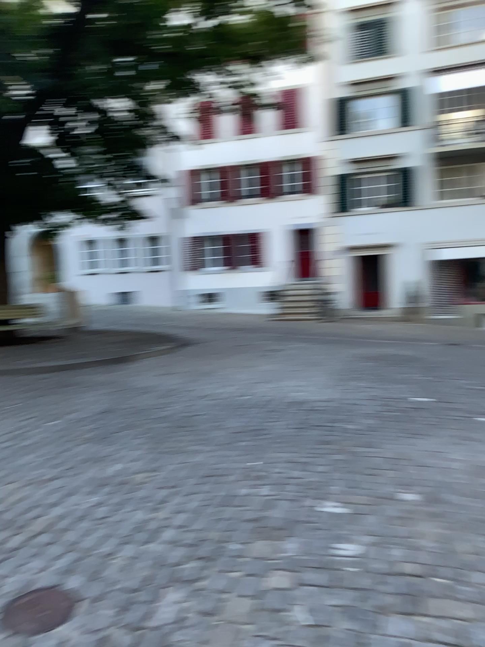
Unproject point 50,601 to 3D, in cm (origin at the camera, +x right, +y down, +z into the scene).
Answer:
(-78, 117, 220)

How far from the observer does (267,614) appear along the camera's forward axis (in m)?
2.10

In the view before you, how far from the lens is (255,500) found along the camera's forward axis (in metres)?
3.14

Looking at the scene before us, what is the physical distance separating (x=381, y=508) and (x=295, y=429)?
5.27 feet

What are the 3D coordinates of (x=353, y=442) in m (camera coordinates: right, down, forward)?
(0.88, 0.99, 4.22)

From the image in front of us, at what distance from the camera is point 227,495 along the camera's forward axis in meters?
3.22

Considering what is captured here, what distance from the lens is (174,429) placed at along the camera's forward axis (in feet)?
15.3

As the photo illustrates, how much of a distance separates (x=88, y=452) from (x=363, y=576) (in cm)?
243

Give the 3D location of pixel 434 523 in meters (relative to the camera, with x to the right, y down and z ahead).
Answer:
(1.02, 1.09, 2.83)

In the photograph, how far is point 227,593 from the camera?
2.23 metres

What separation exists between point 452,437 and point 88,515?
9.54 ft

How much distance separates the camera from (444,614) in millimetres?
2080

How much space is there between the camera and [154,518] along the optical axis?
2928 millimetres

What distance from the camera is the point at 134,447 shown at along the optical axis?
13.7 feet

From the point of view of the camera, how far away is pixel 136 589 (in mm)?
2271
